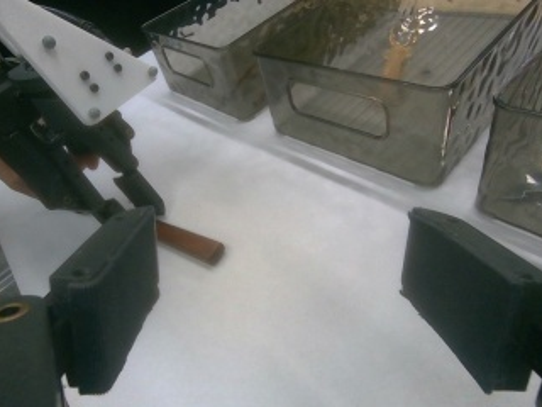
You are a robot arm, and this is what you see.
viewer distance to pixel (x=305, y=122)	296 millimetres
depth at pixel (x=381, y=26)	399 millimetres
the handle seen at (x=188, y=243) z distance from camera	255 millimetres
